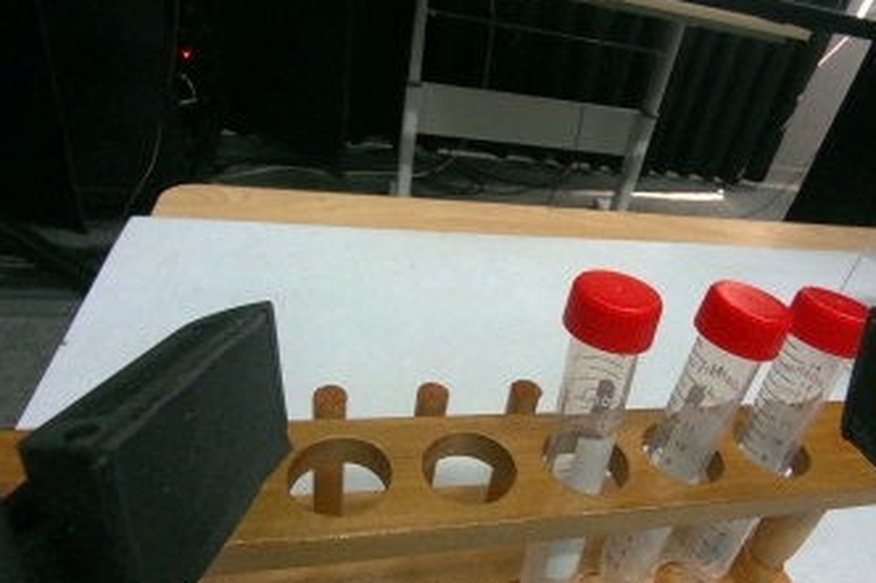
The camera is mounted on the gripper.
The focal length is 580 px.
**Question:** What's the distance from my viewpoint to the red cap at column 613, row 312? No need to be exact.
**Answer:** 12 cm

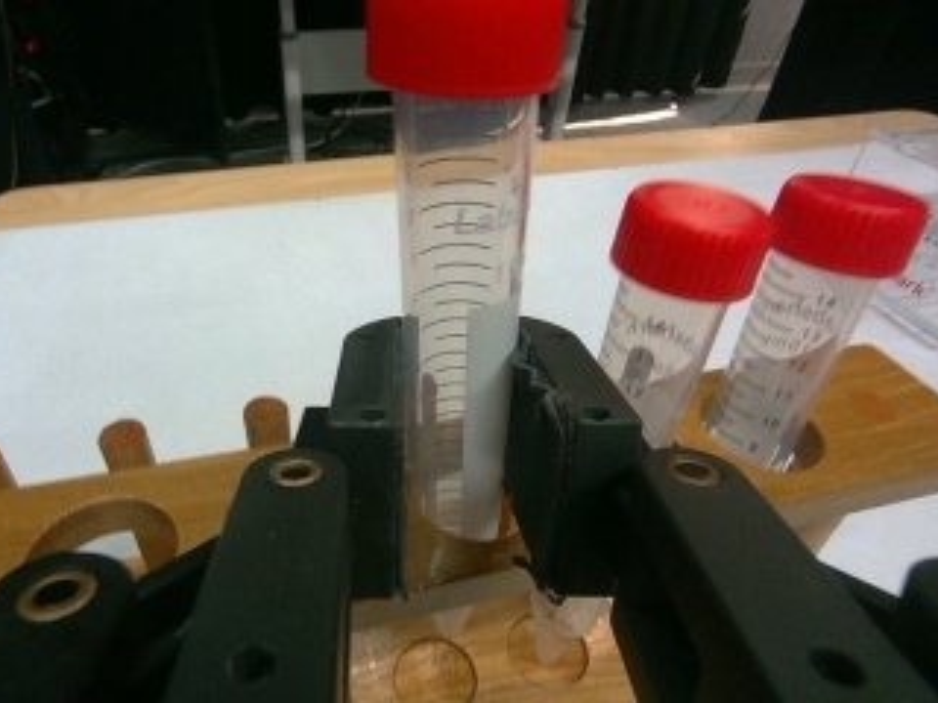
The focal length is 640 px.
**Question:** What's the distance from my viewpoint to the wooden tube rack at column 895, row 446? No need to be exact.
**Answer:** 12 cm

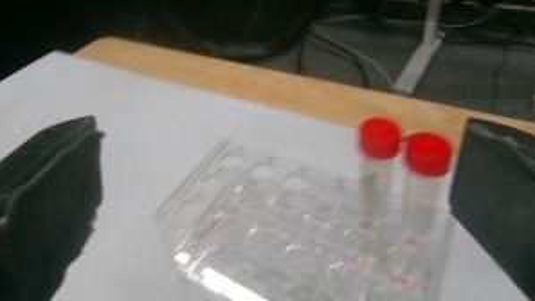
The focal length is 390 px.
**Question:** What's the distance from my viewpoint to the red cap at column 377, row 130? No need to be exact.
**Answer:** 19 cm

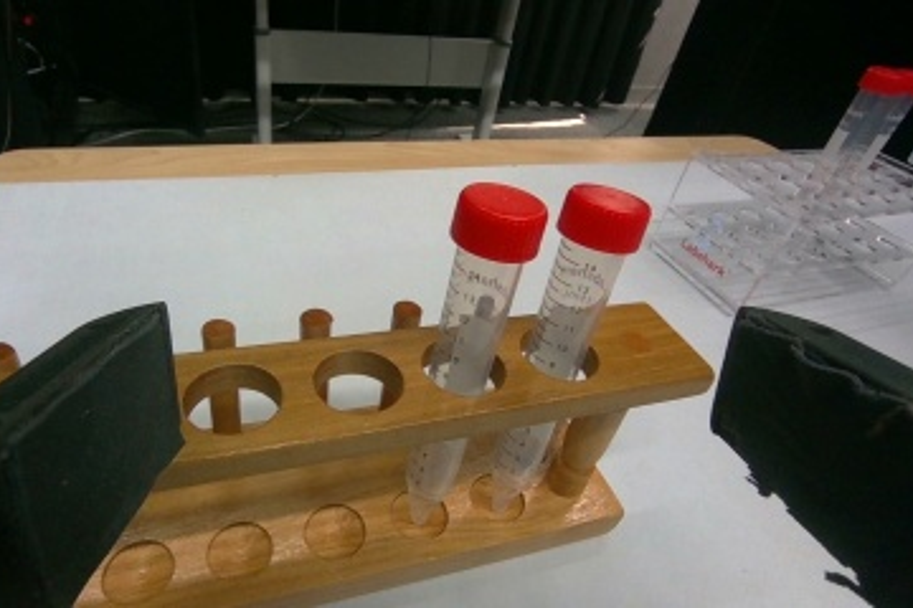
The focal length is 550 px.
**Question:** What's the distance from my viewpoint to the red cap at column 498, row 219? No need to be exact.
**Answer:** 12 cm

